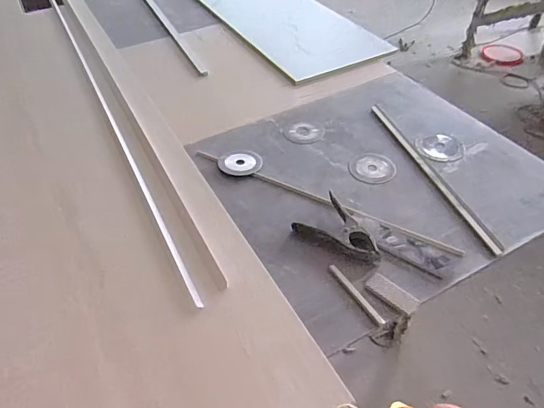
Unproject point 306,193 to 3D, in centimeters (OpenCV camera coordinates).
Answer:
(7.0, -2.1, 87.2)

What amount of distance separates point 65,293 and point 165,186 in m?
0.181

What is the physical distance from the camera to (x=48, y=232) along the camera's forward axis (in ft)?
1.682

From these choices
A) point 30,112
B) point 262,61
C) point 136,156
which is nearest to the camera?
point 136,156

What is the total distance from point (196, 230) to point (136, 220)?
82 mm

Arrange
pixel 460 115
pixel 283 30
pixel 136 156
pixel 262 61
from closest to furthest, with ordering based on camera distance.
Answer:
pixel 136 156 → pixel 460 115 → pixel 262 61 → pixel 283 30

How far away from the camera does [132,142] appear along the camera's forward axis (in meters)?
0.633

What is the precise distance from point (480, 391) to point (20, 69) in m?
1.492

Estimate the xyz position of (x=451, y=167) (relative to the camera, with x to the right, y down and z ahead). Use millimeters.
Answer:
(374, -75, 898)

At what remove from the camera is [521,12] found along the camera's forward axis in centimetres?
216.0

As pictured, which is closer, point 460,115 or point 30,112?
point 30,112

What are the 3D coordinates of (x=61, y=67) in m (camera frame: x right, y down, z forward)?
(-0.403, -0.261, 0.802)

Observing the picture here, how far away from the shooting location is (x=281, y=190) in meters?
0.884

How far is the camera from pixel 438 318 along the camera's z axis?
1444mm

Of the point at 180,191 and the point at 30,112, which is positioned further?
the point at 30,112

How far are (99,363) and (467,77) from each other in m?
2.567

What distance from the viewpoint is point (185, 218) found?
520 millimetres

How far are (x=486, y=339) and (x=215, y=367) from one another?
1306mm

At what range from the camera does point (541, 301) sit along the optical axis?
1513 millimetres

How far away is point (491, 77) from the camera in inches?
92.59

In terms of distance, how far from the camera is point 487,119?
2.375m

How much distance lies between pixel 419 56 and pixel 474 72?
0.313 metres

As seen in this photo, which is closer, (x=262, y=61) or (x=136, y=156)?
(x=136, y=156)
